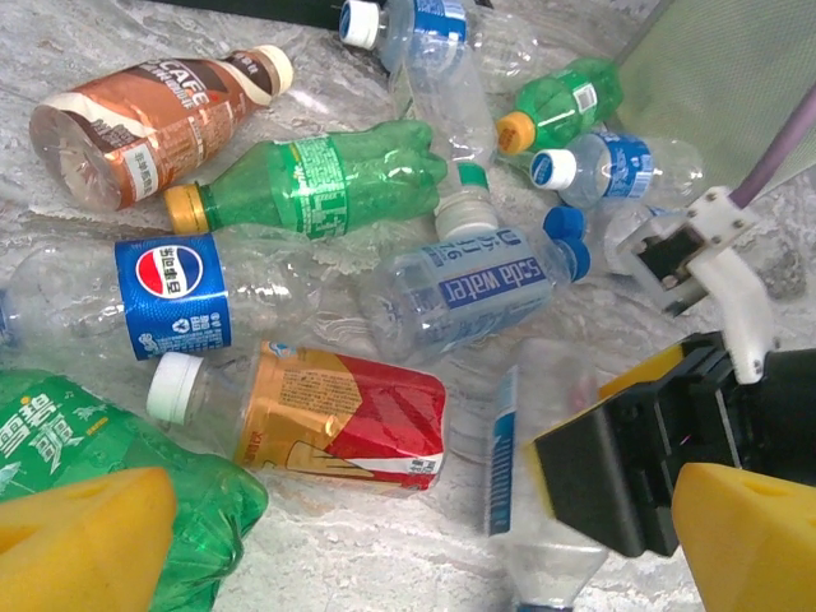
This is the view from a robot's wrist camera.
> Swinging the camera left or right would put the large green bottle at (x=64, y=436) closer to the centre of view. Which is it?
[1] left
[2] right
[1] left
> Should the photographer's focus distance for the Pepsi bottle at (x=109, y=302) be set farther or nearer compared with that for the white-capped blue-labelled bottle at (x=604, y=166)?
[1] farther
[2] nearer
[2] nearer
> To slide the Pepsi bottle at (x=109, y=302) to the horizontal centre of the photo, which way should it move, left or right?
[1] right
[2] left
[1] right
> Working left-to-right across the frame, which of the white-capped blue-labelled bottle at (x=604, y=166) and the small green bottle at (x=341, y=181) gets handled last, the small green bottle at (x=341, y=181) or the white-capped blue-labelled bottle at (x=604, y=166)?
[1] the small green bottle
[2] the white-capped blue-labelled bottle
[2] the white-capped blue-labelled bottle
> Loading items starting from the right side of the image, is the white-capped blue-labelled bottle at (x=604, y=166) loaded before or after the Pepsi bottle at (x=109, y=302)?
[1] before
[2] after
[1] before
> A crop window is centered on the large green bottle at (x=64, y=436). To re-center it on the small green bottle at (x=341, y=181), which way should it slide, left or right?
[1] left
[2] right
[2] right
